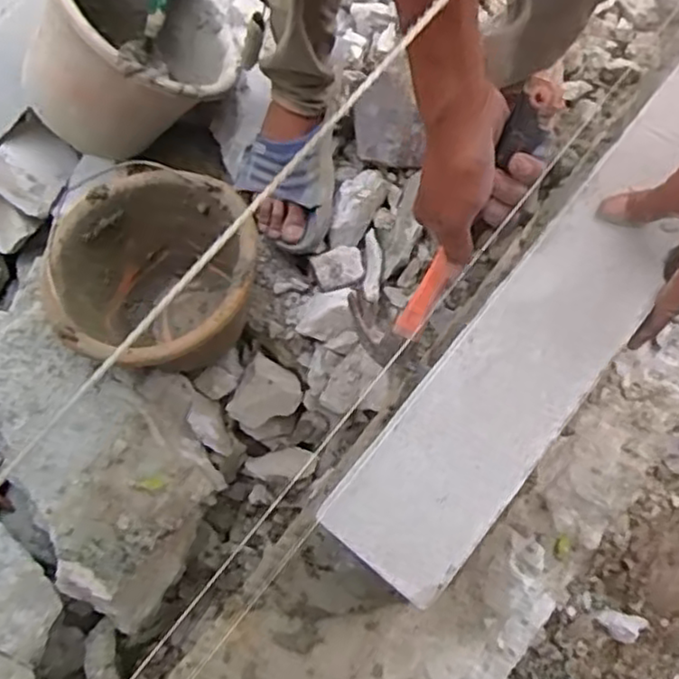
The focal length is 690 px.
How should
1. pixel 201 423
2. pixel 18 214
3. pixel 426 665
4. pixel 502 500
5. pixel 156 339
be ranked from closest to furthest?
pixel 502 500, pixel 426 665, pixel 201 423, pixel 156 339, pixel 18 214

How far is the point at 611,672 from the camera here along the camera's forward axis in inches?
31.08

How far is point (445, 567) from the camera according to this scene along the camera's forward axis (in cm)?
46.3

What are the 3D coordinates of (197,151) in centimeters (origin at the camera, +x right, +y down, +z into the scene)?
(-21.2, -28.0, 103.2)

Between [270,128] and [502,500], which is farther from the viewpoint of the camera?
[270,128]

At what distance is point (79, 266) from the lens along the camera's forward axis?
32.83 inches

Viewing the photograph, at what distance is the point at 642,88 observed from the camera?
0.82 meters

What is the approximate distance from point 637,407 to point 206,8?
79.2 cm

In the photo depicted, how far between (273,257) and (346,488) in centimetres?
52.6

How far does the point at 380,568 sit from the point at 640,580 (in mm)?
465

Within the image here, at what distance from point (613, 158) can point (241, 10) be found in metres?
0.77

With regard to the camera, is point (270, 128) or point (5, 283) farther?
point (5, 283)

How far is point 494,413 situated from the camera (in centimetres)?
48.9

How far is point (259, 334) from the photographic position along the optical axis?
0.93 metres

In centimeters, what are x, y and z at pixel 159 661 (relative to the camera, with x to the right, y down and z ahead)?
(-22.0, 39.3, 84.7)

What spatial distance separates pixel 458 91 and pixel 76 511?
592mm

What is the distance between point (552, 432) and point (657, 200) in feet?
0.59

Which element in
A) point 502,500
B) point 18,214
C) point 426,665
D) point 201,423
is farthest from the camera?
point 18,214

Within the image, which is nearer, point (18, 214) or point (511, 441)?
point (511, 441)

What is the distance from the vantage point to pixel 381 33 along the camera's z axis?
3.489ft

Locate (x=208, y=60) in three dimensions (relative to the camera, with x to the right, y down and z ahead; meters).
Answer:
(-0.190, -0.403, 1.003)

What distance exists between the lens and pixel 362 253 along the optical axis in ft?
3.05

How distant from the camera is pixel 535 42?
0.66 m
